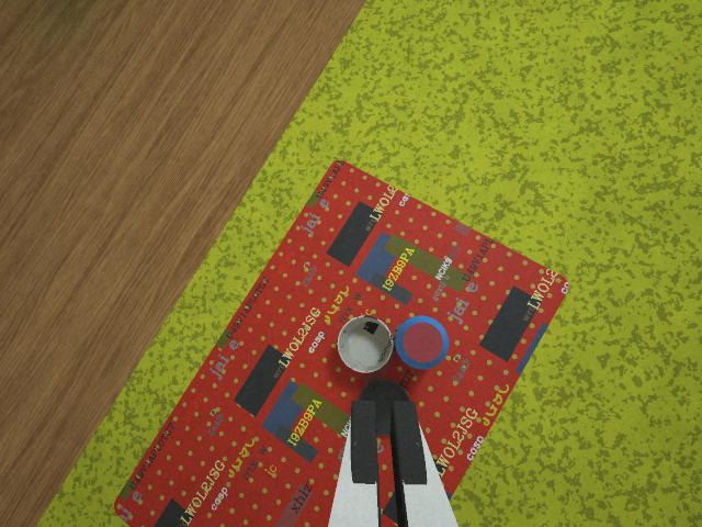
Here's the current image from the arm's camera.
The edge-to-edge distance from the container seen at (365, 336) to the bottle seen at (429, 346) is 0.005 m.
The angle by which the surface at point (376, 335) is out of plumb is 90 deg.
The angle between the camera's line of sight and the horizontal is 76 deg.
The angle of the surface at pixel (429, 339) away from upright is 90 deg.
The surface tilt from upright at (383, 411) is 90 deg.
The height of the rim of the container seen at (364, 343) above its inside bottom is 0.039 m.
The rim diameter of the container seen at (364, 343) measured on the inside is 0.054 m.
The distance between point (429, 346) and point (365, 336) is 0.155 m.
